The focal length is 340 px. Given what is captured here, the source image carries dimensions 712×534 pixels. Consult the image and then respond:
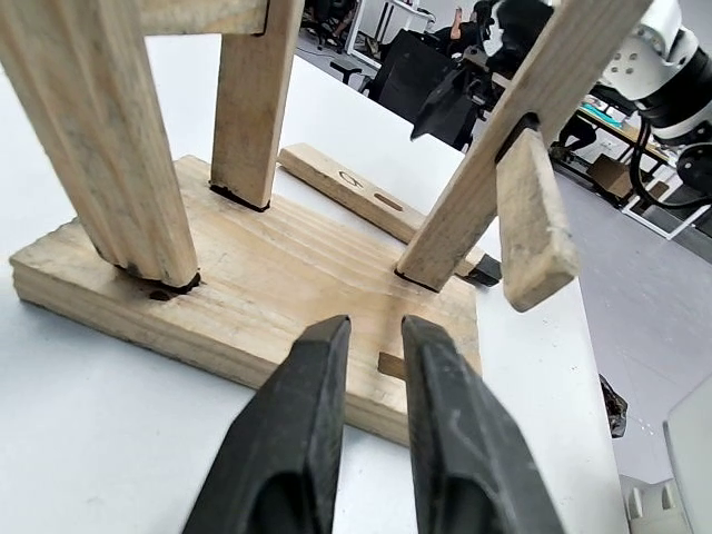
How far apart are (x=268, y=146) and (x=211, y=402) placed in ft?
0.515

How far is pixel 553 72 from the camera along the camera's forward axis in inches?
6.41

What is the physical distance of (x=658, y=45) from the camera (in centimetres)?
26.3

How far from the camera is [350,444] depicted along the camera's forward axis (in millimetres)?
172

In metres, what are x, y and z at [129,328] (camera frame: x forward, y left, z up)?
(0.159, 0.112, -0.016)

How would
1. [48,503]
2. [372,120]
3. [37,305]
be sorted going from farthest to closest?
[372,120], [37,305], [48,503]

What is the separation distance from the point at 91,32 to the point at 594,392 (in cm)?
35.4

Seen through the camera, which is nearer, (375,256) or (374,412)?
(374,412)

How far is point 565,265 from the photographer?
4.20 inches

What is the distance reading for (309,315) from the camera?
0.190 metres

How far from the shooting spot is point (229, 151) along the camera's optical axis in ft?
0.723

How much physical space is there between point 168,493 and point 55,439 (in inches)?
1.92

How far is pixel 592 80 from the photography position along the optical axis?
163mm

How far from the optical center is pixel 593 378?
290mm

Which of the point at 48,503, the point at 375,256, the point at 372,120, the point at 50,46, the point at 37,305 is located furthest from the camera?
the point at 372,120

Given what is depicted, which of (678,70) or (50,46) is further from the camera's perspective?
(678,70)

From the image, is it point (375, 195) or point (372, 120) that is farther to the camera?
point (372, 120)

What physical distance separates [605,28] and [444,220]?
0.379 ft

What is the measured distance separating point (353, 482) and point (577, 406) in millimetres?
195

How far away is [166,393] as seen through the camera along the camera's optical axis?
0.156 meters

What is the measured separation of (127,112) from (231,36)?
124 millimetres

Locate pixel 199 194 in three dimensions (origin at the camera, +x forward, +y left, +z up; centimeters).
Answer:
(22.6, 11.3, 6.7)

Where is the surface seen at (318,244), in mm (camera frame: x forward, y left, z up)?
(241, 36, 36)
